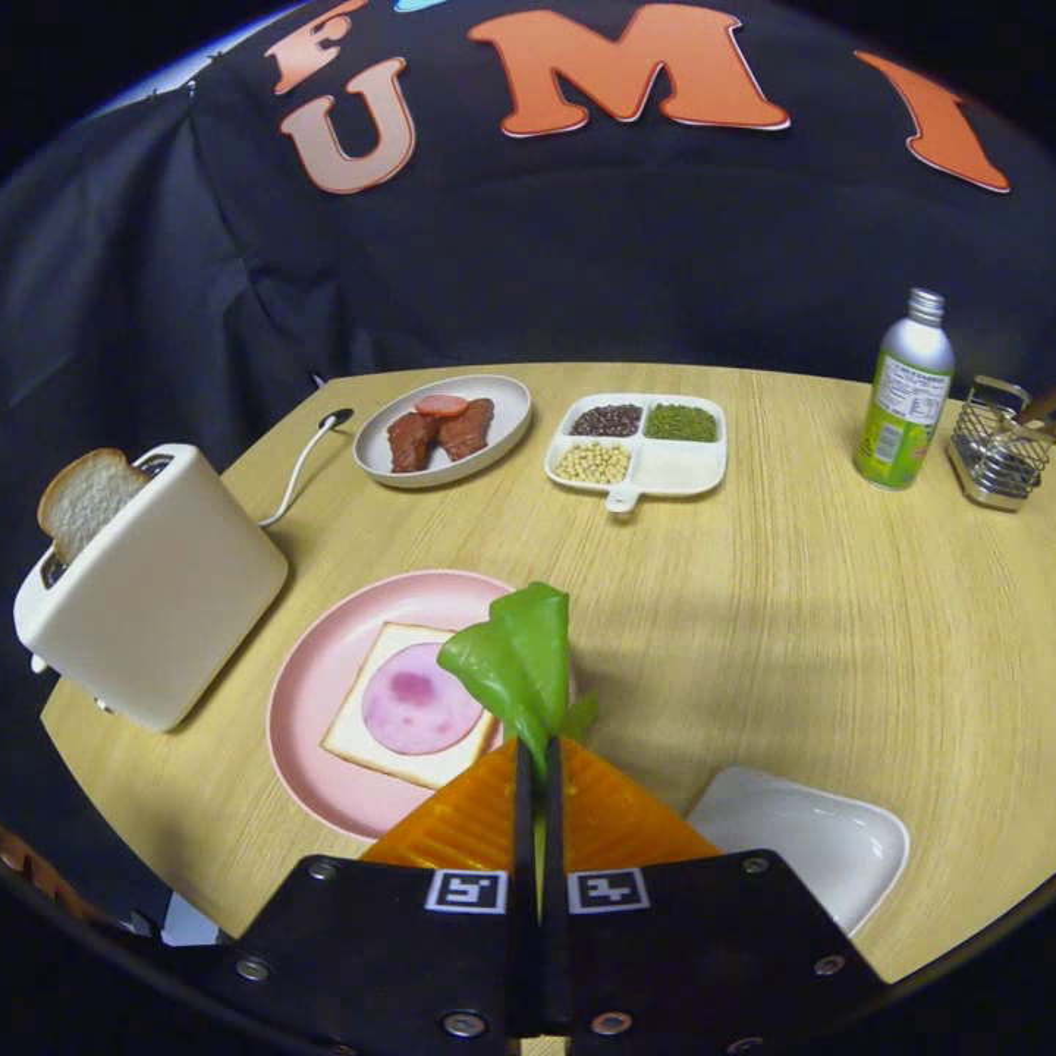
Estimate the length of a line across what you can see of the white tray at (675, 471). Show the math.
Real size ≈ 16.7 cm
Edge pixels: (547, 453), (726, 453)
Size in the image = 726 − 547 = 179 px
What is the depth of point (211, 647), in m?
0.321
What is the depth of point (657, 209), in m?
0.480
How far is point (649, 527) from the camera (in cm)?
37.7
